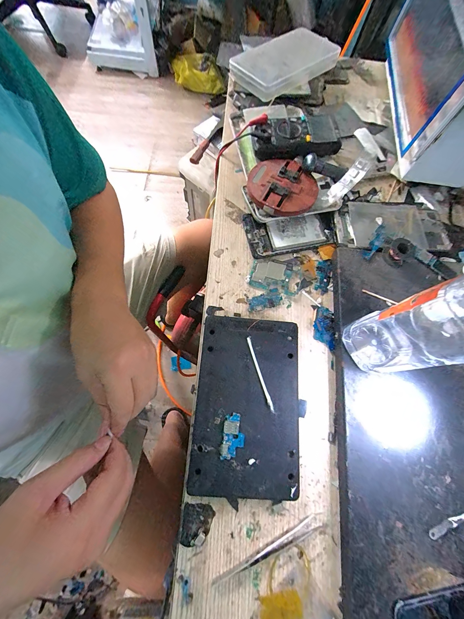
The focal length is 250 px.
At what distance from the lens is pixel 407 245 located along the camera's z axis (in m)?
0.312

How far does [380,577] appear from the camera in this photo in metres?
0.218

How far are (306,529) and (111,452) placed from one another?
0.688 ft

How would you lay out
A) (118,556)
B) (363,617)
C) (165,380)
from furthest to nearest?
(165,380)
(118,556)
(363,617)

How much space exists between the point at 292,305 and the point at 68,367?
0.956ft

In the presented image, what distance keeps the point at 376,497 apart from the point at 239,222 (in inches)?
13.78

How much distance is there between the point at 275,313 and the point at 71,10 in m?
2.589

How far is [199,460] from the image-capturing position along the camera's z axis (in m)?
0.242

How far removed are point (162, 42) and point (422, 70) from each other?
1666 mm

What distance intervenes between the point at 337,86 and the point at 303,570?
2.298ft

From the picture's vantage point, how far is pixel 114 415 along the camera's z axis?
24.9 cm

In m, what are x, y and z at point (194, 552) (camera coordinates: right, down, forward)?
(-0.036, 0.230, 0.233)

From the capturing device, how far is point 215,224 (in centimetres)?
35.0

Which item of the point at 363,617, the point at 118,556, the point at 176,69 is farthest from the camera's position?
the point at 176,69

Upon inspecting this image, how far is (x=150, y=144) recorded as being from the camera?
1.371m

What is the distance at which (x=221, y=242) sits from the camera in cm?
33.8

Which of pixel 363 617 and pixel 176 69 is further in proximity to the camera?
pixel 176 69

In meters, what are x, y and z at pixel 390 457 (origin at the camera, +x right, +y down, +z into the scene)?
(0.161, 0.150, 0.249)

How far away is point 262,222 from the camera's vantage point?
0.345 m

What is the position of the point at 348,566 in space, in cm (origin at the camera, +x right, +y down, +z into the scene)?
(10.4, 23.1, 22.1)

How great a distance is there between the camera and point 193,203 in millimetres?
1022

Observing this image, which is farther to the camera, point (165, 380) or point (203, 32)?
point (203, 32)

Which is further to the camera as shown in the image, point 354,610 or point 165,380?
point 165,380
